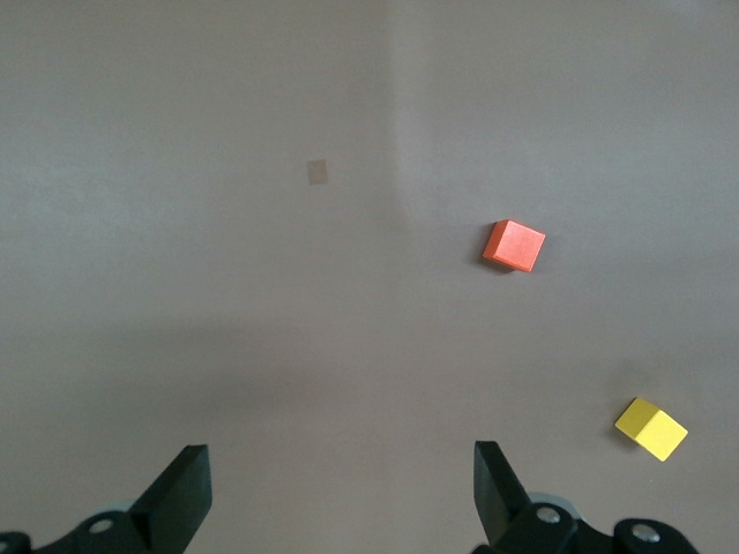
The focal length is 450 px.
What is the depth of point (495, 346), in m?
0.583
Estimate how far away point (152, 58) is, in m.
0.538
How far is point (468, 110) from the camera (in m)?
0.556
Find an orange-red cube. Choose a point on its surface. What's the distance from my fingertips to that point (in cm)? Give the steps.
Where the fingertips would meet: pixel (345, 451), depth ≈ 16.4 cm
Orange-red cube: pixel (514, 245), depth ≈ 52.6 cm
Ahead = object depth − fingertip depth = 52.6 − 16.4 = 36.2 cm
Right of the fingertips ≈ 17.7 cm
Down from the fingertips ≈ -10.6 cm
Total distance = √(ahead² + right² + down²) = √(36.2² + 17.7² + (-10.6)²) = 41.7 cm
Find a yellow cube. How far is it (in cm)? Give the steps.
Location: (644, 424)
Edge pixels: (640, 443), (663, 412)
Size in pixels = √((663 − 640)² + (443 − 412)²) = 39 px
Physical size ≈ 4.9 cm
Depth = focal length × physical size / size in pixels = 450 × 4.9 / 39 = 56.5 cm
